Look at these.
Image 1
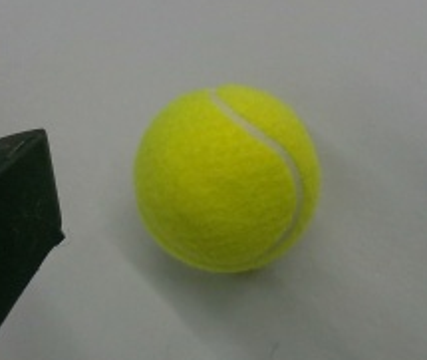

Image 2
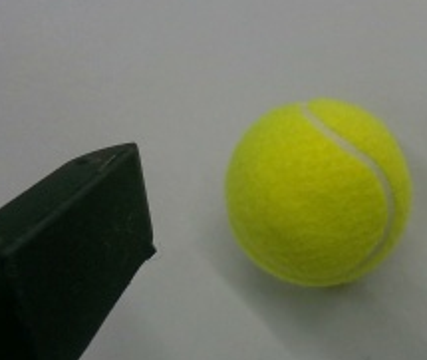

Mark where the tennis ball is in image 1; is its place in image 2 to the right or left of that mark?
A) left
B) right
B) right
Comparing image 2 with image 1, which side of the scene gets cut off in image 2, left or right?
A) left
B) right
B) right
